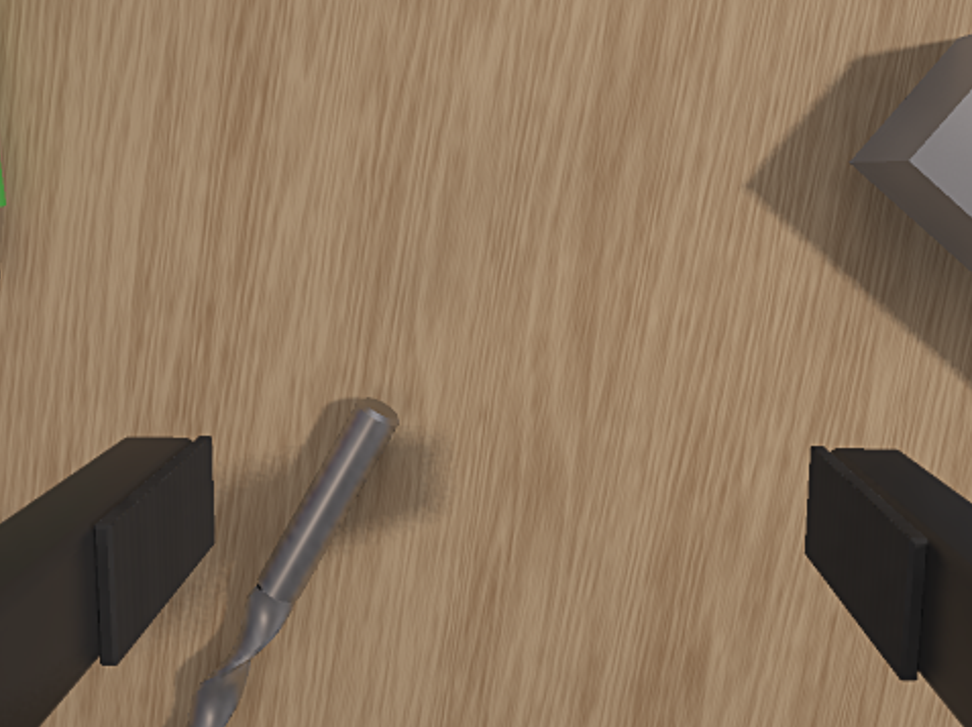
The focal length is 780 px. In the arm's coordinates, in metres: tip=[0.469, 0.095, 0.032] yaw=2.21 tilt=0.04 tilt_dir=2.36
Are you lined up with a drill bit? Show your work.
Drill bit: at (294, 561)
Spot straight below the gripper: (500, 381)
Gap right in the image ≈ -0.054 m
Gap up in the image ≈ -0.044 m
Image right, in the arm's axes = (cos(yaw), sin(yaw)) = (cos(2.21), sin(2.21)) = (-0.597, 0.803)
Image up, in the arm's axes = (-sin(yaw), cos(yaw)) = (-0.803, -0.597)
Move = gap right · image right + gap up · image up = -0.054 · (-0.597, 0.803) + (-0.044) · (-0.803, -0.597) = (0.068, -0.017) m
Target = tip + move = (0.469, 0.095) + (0.068, -0.017) = (0.537, 0.078) m
Length of the move = √(0.068² + (-0.017)²) = 0.070 m
Lined up (within 0.02 m)? 0.070 ≥ 0.02, so no
